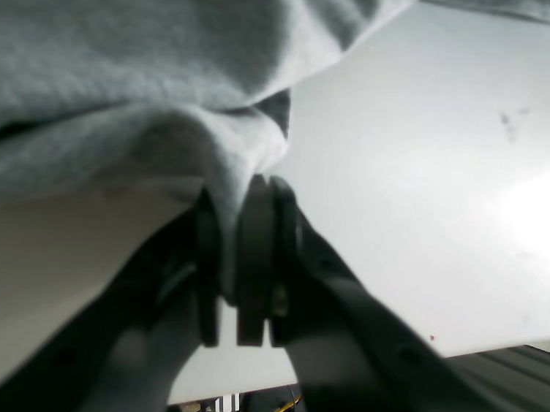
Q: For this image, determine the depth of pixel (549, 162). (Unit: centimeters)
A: 17.4
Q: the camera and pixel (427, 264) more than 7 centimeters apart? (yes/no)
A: Yes
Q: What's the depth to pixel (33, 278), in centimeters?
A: 9.4
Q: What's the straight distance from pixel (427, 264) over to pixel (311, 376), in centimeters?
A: 7.9
